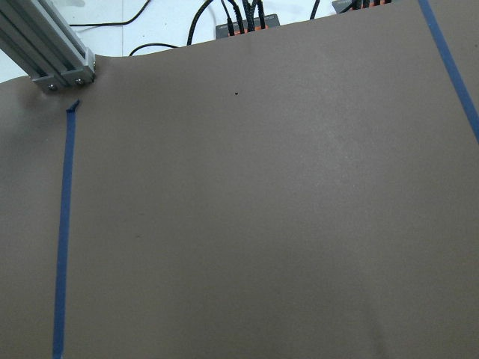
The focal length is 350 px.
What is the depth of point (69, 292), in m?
0.312
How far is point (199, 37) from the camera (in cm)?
53.1
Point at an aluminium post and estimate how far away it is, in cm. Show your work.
Pixel: (53, 53)
Edge pixels: (17, 65), (67, 23)
Span in the image = √((67 - 17)² + (65 - 23)²) = 65 px
Actual span ≈ 6.9 cm
Distance from the camera = focal length × actual span / span in the image = 350 × 6.9 / 65 = 37.2 cm
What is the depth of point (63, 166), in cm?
36.3
